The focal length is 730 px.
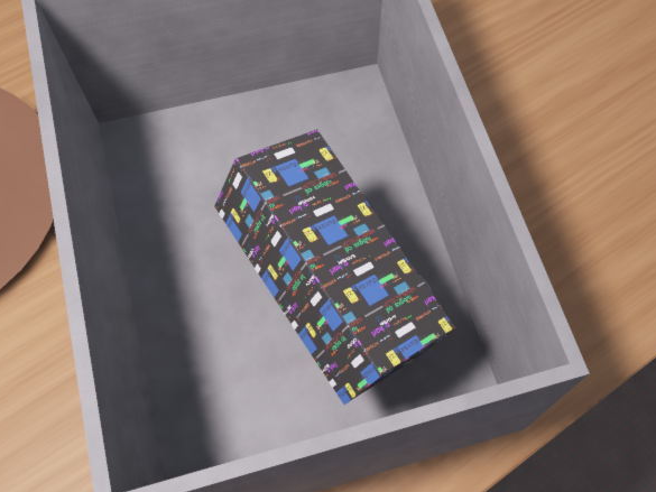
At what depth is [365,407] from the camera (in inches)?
23.69

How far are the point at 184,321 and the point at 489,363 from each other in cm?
26.4

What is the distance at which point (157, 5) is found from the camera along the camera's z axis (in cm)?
61.4

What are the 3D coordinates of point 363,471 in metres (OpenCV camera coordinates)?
(0.027, 0.170, 0.547)

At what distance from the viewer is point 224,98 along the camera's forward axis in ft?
2.42

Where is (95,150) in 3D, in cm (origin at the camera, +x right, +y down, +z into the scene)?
(-20.6, -8.5, 66.7)

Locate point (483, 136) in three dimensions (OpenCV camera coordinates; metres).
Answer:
(0.111, -0.078, 0.517)

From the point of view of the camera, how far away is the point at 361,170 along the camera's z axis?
70.0cm

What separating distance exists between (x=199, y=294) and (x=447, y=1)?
417mm

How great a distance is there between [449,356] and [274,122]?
28.6cm

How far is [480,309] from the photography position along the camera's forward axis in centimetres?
60.4

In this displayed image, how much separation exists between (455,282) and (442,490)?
0.18 m

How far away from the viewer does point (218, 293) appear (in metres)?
0.65

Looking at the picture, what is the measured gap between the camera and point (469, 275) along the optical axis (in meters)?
0.61

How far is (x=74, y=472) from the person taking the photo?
1.921 feet

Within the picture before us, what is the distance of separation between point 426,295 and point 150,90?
35.1cm

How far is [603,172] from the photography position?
70.1 centimetres
